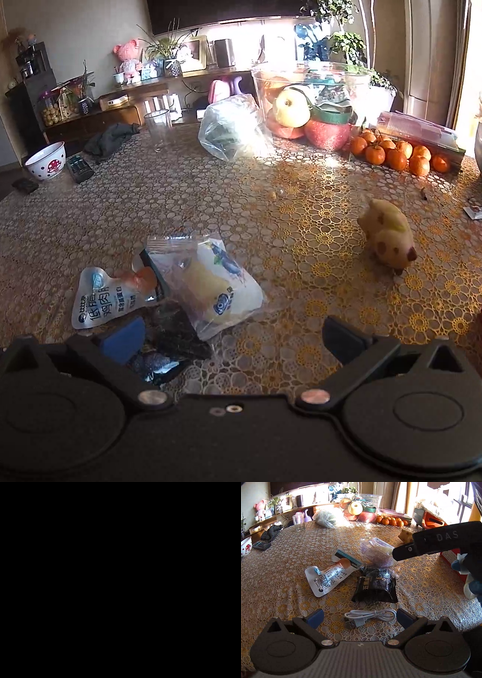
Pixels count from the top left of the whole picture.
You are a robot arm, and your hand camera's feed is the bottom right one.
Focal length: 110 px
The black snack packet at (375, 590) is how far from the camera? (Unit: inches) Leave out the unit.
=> 6.5
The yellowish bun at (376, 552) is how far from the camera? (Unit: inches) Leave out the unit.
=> 8.2
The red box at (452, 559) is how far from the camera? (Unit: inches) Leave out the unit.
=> 10.7
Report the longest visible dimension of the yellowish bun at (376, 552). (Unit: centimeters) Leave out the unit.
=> 8.6
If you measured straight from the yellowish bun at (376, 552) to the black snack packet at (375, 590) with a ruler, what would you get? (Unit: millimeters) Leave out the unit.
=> 81
